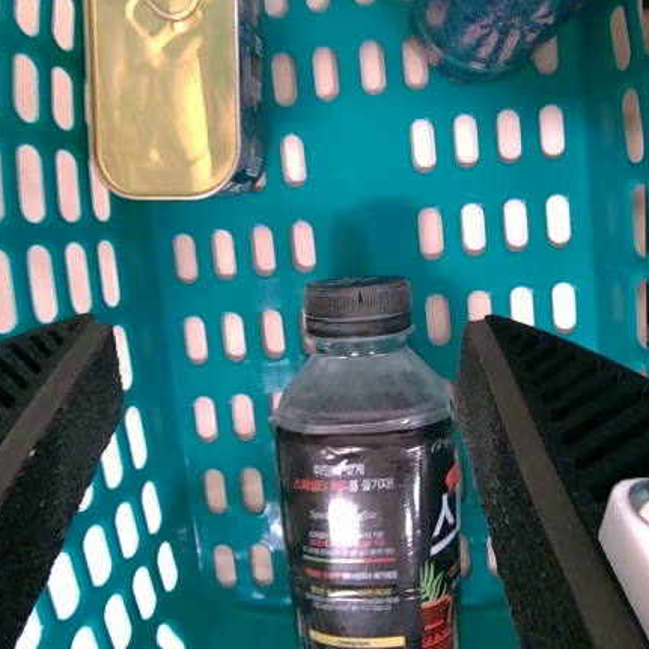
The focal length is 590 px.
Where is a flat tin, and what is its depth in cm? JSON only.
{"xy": [161, 62], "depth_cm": 20.7}
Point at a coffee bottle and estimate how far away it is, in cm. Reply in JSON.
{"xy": [368, 505], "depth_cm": 19.4}
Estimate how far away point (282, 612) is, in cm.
27.3
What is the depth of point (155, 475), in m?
0.252
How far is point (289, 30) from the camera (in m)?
0.249
